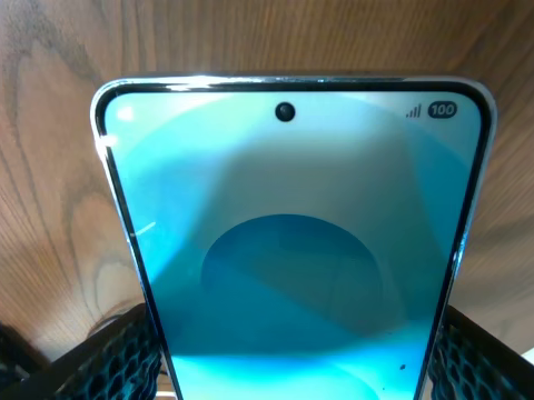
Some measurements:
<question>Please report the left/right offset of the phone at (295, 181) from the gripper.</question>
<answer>0.2 cm to the right.</answer>
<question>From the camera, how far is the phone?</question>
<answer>7.0 cm.</answer>
